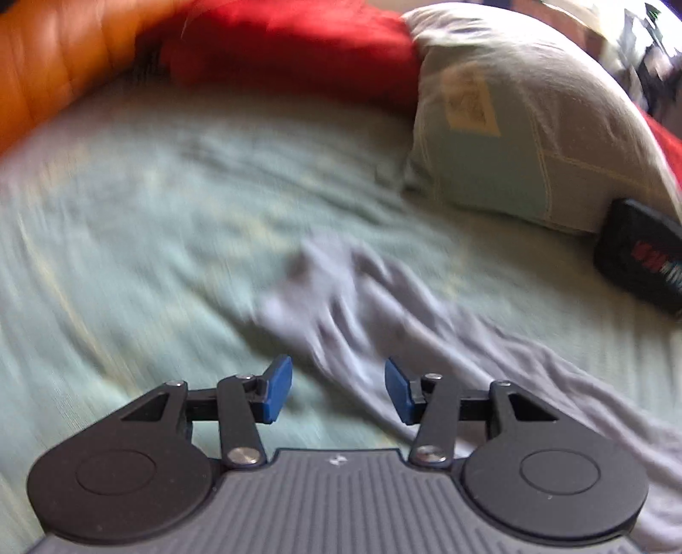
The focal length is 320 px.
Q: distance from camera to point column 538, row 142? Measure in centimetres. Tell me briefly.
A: Point column 538, row 142 appears at a camera distance of 24.6 cm.
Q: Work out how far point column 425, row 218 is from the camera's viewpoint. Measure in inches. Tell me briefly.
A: Point column 425, row 218 lies at roughly 10.6 in from the camera.
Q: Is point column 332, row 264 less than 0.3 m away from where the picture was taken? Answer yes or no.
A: Yes.
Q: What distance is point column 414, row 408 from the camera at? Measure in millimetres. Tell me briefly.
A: Looking through the camera, point column 414, row 408 is about 91 mm away.
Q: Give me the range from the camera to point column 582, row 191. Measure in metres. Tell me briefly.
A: The depth of point column 582, row 191 is 0.242 m.
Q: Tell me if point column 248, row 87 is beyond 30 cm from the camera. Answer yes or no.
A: Yes.
